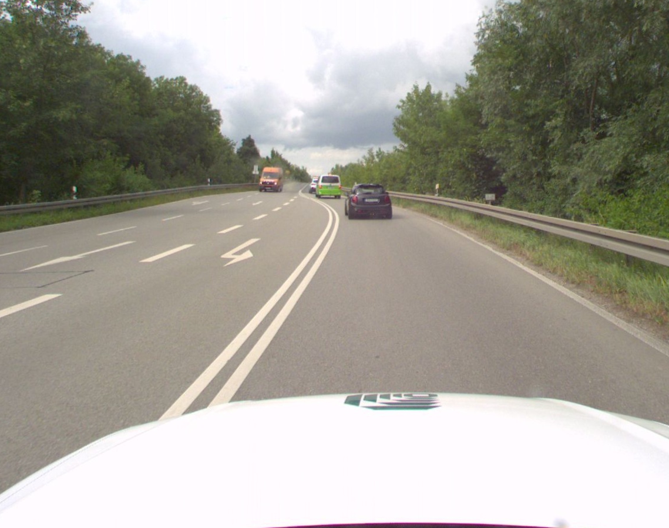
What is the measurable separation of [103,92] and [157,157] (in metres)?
19.0

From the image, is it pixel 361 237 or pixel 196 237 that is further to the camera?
pixel 196 237

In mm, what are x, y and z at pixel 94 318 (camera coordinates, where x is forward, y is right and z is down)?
(6788, -2644, 561)

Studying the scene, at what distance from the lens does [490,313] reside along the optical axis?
254 inches

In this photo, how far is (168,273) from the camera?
32.7ft

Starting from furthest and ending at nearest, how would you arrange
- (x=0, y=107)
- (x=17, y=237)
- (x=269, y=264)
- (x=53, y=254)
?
(x=0, y=107)
(x=17, y=237)
(x=53, y=254)
(x=269, y=264)

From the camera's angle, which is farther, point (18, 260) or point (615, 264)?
point (18, 260)

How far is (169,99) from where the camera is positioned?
203 ft

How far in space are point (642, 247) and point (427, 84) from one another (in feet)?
102

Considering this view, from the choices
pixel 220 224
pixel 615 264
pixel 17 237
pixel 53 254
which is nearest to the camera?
pixel 615 264

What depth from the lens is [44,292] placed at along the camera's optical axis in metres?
8.62

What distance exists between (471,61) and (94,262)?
1965 cm

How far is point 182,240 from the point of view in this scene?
1546 cm

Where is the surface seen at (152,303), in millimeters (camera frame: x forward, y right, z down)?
(7540, -2250, 443)

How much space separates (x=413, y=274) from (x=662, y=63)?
30.2 feet

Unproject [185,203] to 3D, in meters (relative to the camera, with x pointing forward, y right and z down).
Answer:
(36.91, -9.27, -3.93)

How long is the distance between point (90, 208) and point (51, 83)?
5926mm

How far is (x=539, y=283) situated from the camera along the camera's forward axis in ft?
26.4

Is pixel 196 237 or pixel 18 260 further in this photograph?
pixel 196 237

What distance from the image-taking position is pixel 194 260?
11.4 m

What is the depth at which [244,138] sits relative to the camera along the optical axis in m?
76.7

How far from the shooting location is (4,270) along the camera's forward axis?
10998mm

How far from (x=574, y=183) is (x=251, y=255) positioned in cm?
988
